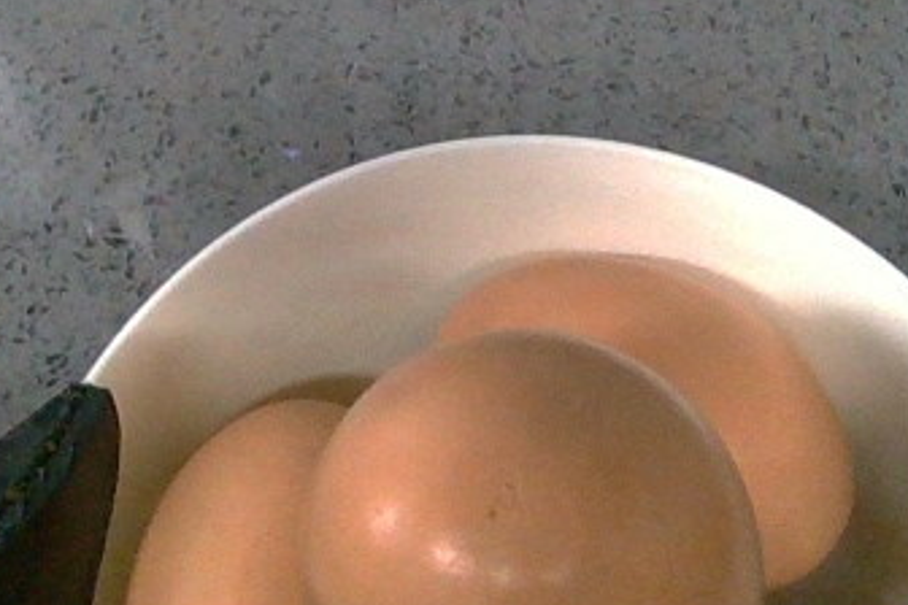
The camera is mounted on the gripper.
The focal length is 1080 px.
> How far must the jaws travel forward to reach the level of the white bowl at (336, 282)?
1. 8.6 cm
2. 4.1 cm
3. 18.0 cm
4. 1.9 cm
2
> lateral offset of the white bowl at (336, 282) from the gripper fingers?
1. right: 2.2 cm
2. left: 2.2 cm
2
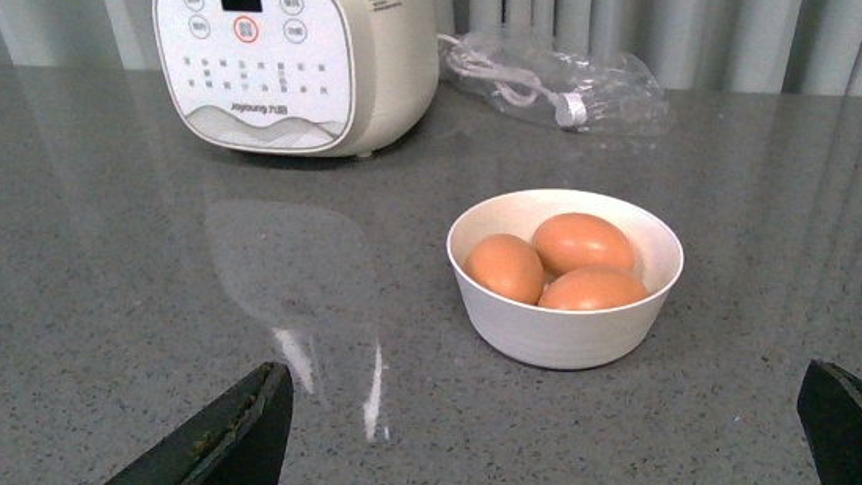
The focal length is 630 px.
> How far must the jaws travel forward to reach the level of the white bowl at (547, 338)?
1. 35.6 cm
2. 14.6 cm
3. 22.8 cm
2
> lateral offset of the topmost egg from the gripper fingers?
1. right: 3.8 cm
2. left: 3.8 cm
1
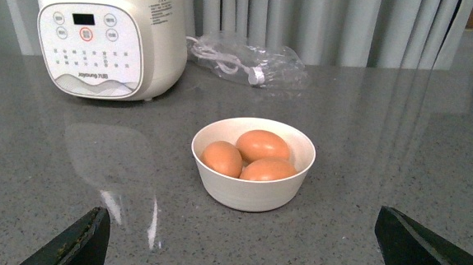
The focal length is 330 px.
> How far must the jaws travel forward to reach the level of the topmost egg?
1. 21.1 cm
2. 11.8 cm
1
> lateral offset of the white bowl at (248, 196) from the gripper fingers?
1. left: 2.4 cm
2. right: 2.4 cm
2
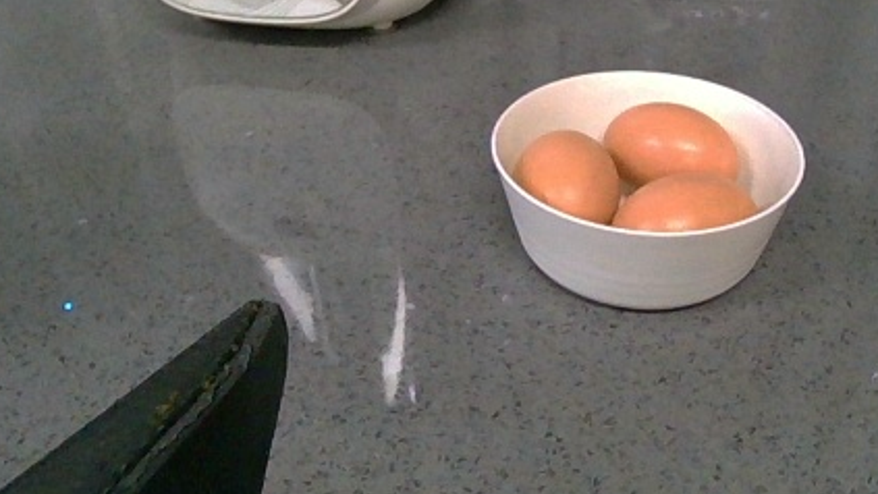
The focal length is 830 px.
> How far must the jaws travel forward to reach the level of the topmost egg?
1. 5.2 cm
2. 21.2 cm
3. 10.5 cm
2
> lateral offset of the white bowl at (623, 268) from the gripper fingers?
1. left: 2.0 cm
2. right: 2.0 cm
2
